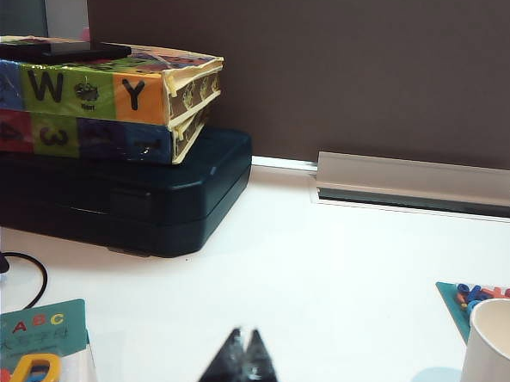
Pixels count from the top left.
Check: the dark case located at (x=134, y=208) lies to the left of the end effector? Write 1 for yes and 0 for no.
1
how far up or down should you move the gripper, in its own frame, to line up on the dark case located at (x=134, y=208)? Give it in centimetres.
Go 14.5 centimetres down.
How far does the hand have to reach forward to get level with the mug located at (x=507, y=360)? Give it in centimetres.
Around 9.3 centimetres forward.
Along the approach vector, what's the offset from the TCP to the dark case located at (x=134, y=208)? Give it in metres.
About 0.294 metres, forward only.
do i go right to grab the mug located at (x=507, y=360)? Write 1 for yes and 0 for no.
1
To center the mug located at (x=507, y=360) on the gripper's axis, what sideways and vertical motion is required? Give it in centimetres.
Move 14.4 centimetres right and 12.5 centimetres down.
